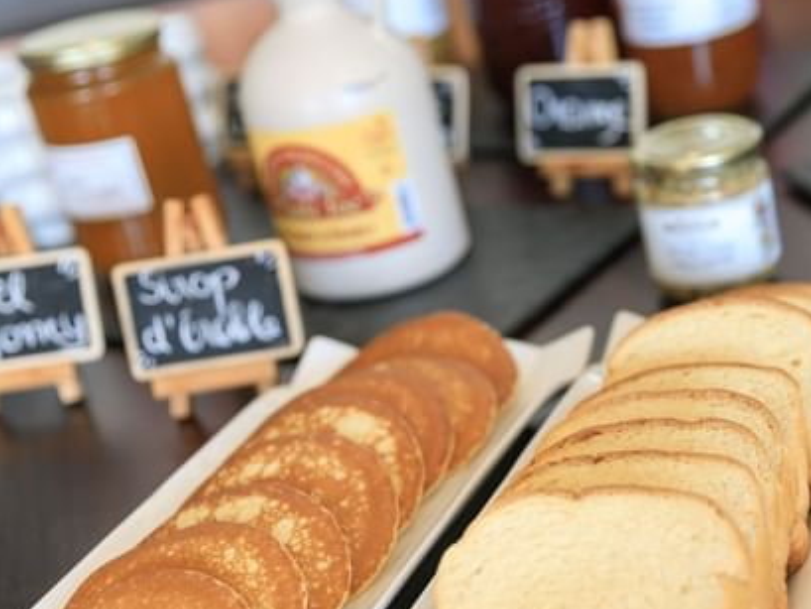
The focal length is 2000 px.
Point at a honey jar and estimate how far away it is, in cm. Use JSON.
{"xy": [114, 129], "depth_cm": 111.9}
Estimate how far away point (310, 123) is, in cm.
108.8
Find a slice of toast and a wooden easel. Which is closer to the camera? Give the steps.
Slice of toast: at (710, 488), depth ~ 82.0 cm
Wooden easel: at (229, 375), depth ~ 107.0 cm
Comparison: 82.0 < 107.0
Closer to the camera: slice of toast
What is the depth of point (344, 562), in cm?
87.0
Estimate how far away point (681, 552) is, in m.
0.80
